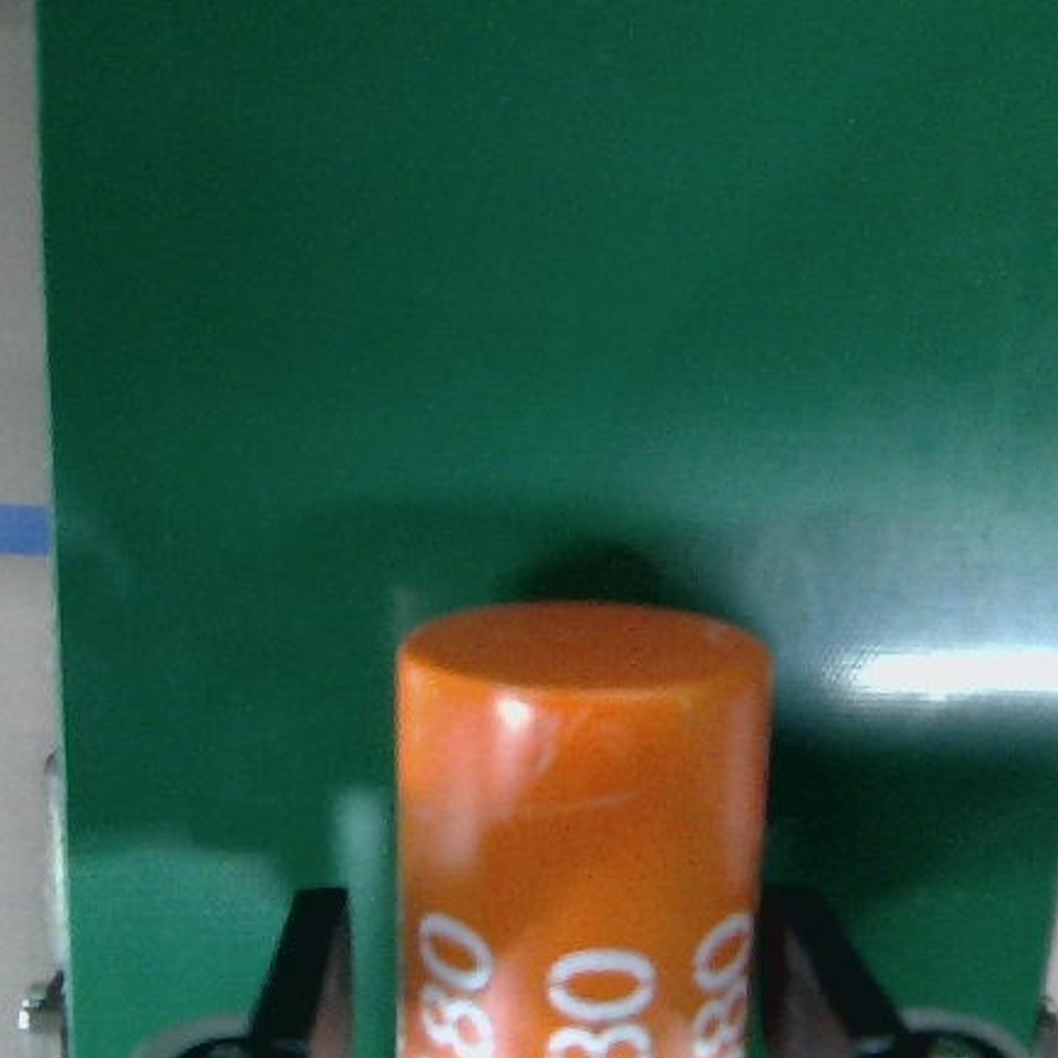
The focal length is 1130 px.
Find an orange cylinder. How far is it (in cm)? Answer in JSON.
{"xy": [582, 745], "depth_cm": 12.7}
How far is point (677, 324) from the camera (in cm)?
15.0
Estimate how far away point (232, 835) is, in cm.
16.1
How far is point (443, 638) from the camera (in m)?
0.143
